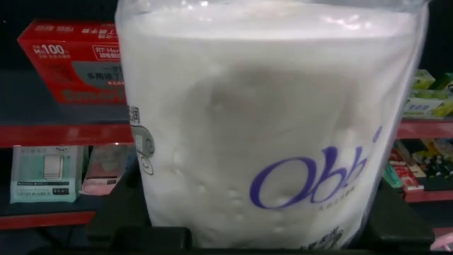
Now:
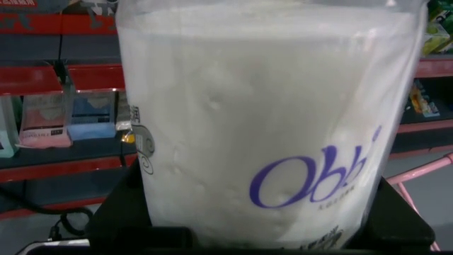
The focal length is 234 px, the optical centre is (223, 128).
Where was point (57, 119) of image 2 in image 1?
[113, 171]
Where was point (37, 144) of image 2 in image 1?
[94, 192]
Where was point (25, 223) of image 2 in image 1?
out of view
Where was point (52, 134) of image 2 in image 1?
[107, 183]
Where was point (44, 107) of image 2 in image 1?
[105, 160]
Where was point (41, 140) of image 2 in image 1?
[98, 188]
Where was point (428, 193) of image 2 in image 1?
out of view
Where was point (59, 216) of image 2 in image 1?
out of view
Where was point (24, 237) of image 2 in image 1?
out of view
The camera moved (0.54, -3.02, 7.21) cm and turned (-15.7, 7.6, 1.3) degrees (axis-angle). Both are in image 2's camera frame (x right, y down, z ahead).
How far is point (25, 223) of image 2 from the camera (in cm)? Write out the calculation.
In image 1: out of view, so can't triangulate
Estimated depth ≈ 95.7 cm
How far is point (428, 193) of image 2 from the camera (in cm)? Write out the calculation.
In image 1: out of view, so can't triangulate
Estimated depth ≈ 141.0 cm
